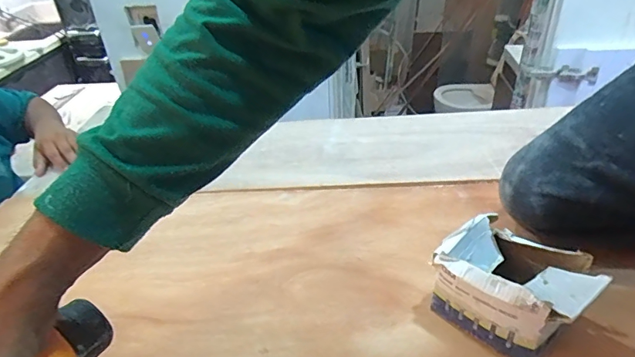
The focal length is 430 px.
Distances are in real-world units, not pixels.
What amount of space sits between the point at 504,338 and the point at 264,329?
274 mm

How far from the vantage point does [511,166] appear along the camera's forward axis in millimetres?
591

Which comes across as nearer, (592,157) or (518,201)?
(592,157)

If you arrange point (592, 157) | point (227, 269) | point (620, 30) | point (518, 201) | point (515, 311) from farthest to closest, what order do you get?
point (620, 30), point (227, 269), point (518, 201), point (592, 157), point (515, 311)

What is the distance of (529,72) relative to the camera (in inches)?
62.97

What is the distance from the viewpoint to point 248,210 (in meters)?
0.725

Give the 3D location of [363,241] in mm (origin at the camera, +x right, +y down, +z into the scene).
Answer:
(69, 96, 660)

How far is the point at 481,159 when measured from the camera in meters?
0.795

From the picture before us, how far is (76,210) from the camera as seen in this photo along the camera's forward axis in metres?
0.263

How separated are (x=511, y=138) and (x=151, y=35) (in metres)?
1.355

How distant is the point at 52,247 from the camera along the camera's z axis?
10.21 inches

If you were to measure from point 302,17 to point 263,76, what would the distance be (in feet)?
0.154

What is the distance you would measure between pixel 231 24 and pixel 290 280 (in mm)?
399

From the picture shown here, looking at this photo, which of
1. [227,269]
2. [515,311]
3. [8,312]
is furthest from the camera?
[227,269]

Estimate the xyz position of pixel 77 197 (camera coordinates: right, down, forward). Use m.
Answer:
(-0.149, 0.011, 0.263)

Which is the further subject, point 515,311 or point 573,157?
point 573,157

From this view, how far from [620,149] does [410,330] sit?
1.035 ft

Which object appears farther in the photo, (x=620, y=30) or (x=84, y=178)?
(x=620, y=30)

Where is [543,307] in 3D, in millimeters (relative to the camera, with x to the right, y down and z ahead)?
(217, 124, 426)

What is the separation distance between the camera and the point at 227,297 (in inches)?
22.92

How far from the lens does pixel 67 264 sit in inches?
10.58

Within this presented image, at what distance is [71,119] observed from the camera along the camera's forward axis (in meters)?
2.224

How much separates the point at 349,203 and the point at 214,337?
31.3cm
